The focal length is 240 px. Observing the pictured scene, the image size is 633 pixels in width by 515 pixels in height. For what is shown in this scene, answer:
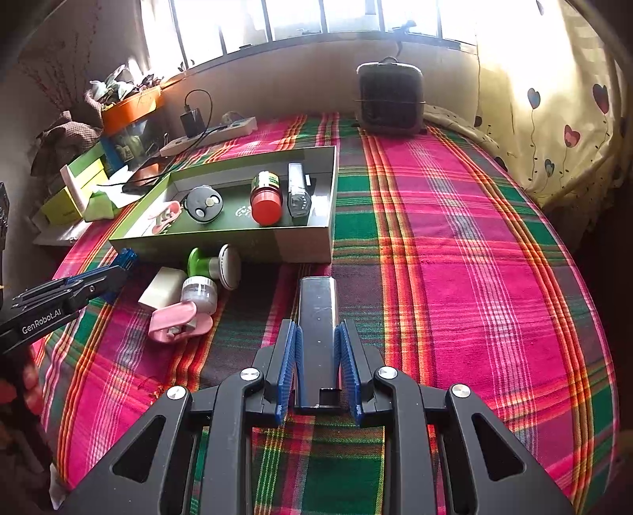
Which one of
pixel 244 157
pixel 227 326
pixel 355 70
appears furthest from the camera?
pixel 355 70

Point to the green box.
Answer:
[222,246]

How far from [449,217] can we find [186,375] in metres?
0.253

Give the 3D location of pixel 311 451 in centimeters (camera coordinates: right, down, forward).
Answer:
(-0.2, 9.6, 9.9)

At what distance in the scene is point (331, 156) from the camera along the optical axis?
10.21 inches

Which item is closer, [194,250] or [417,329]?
[417,329]

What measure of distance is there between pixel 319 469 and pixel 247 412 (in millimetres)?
69

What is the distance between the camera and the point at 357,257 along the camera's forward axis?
18.5cm

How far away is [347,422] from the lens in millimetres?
108

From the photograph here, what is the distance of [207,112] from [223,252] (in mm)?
648

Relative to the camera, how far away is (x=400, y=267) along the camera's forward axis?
17.2 cm

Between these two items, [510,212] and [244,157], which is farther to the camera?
[244,157]

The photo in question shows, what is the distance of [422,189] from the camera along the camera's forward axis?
0.241 m

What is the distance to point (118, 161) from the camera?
51.4 cm

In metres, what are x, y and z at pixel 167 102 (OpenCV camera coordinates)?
(-0.470, -0.521, 0.535)

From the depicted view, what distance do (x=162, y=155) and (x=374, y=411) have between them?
0.676 m

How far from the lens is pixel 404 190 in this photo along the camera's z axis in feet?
0.796

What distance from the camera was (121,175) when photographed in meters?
0.352
